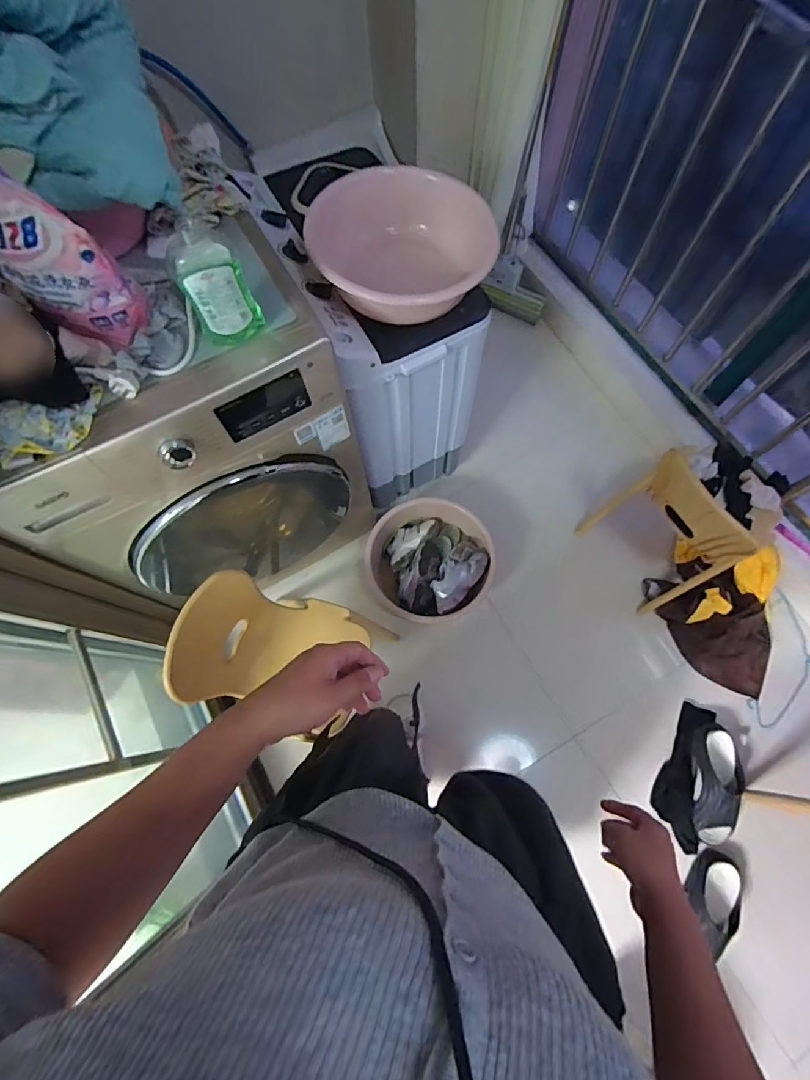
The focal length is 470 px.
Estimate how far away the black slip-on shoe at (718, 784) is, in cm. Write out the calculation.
Opposite edges: (718, 725), (718, 843)
Real size across the line of sight ≈ 30.9 cm
Size in the image = 843 - 725 = 118 px
Depth = focal length · real size / size in the image = 470 · 30.9 / 118 = 123.1 cm
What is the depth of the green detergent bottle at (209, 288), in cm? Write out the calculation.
Opposite edges: (179, 220), (247, 339)
Real size across the line of sight ≈ 19.1 cm
Size in the image = √((247 - 179)² + (339 - 220)²) = 137 px
Depth = focal length · real size / size in the image = 470 · 19.1 / 137 = 65.5 cm
